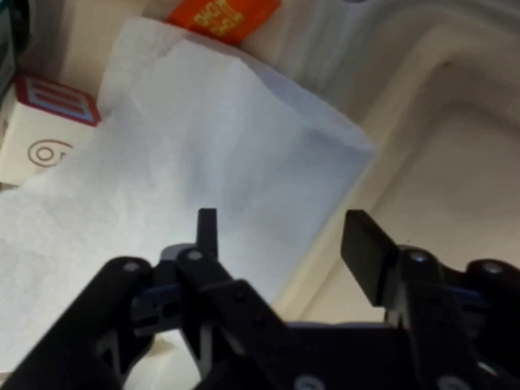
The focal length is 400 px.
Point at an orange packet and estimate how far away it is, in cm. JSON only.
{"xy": [225, 17], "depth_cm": 14.9}
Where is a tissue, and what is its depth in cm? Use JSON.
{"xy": [182, 136], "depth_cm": 15.8}
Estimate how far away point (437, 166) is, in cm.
17.5
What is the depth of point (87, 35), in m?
0.148
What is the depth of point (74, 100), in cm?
14.8
